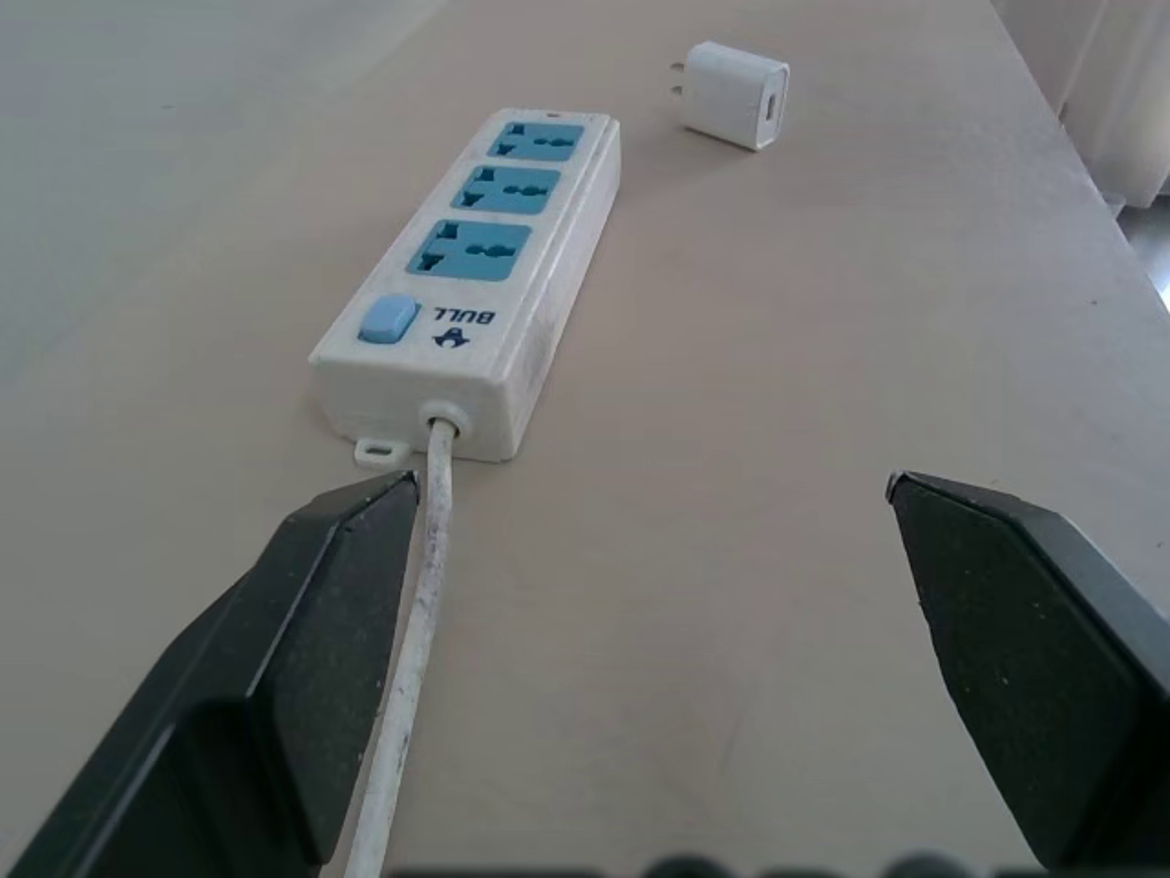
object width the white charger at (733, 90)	4.8 centimeters
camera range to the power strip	19.5 centimeters
